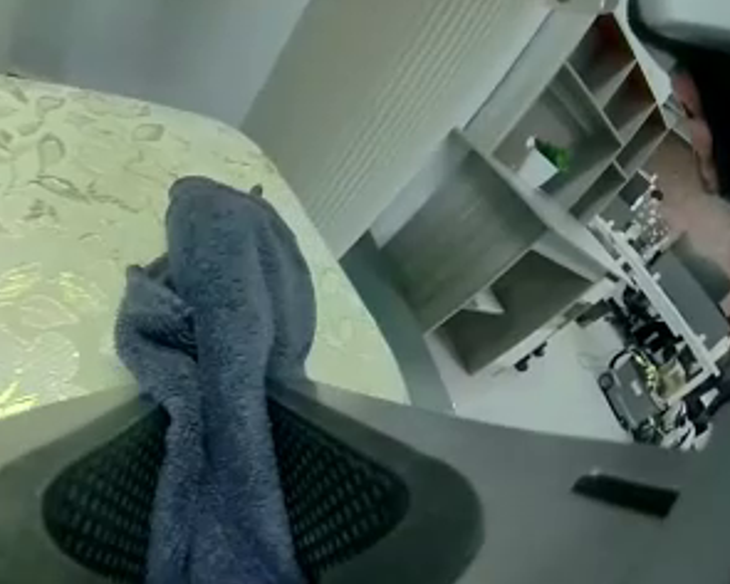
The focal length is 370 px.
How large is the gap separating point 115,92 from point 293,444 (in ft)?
3.009

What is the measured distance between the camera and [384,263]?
1308 millimetres

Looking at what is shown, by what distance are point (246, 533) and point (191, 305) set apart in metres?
0.067

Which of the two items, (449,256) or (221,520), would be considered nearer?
(221,520)

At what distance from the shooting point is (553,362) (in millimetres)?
2593

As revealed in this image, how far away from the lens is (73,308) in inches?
3.73

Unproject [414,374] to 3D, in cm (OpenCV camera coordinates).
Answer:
(13.4, 22.0, 106.4)

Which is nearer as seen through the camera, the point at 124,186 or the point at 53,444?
the point at 53,444

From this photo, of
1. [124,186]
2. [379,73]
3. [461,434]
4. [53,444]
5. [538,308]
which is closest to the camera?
[53,444]

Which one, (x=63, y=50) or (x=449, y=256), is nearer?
(x=63, y=50)

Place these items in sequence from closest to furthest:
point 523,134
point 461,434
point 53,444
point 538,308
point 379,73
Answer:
1. point 53,444
2. point 461,434
3. point 379,73
4. point 523,134
5. point 538,308

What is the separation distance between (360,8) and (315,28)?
7.2 cm

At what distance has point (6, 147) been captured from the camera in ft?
0.324

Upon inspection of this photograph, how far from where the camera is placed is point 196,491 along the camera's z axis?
9.8 cm

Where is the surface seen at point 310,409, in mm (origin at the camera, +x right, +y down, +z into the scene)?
(-13, 30, 97)

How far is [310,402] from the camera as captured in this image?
0.101m

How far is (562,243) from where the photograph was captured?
1073 mm

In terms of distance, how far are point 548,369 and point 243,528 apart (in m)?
2.674

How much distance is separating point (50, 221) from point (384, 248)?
1260mm

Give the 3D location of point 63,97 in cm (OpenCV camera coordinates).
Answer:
(-16.2, -10.5, 14.0)

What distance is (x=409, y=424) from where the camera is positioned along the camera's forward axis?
0.093 metres

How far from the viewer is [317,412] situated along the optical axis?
0.317 feet

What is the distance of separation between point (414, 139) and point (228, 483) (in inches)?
19.13
